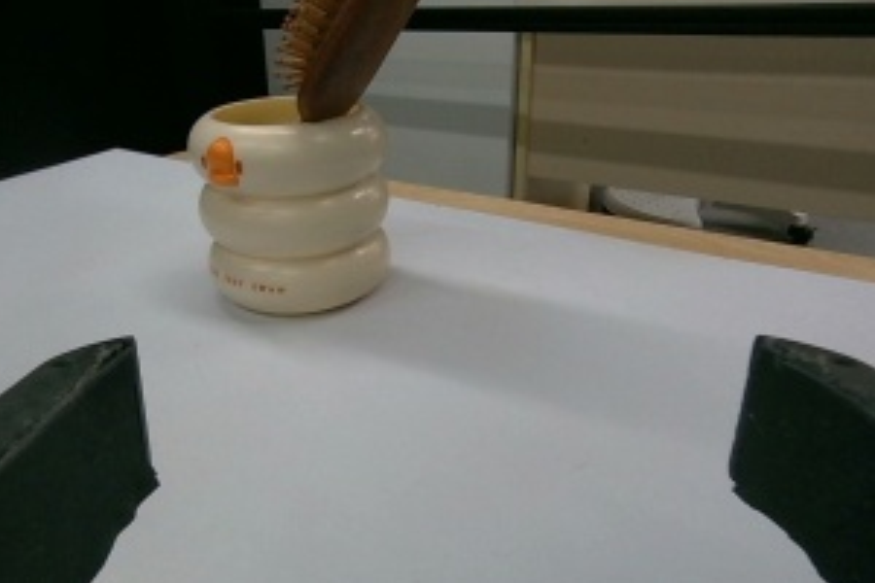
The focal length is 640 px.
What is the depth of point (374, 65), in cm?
30.2
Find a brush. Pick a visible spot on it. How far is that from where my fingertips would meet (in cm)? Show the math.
Where the fingertips would meet: at (433, 358), depth ≈ 11.2 cm
Brush: at (351, 7), depth ≈ 25.9 cm
Ahead = object depth - fingertip depth = 25.9 - 11.2 = 14.7 cm
Right of the fingertips ≈ -2.2 cm
Down from the fingertips ≈ -13.5 cm
Straight-line distance = √(ahead² + right² + down²) = √(14.7² + (-2.2)² + (-13.5)²) = 20.1 cm
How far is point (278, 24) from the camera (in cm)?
136.4
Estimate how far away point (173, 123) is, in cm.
163.6
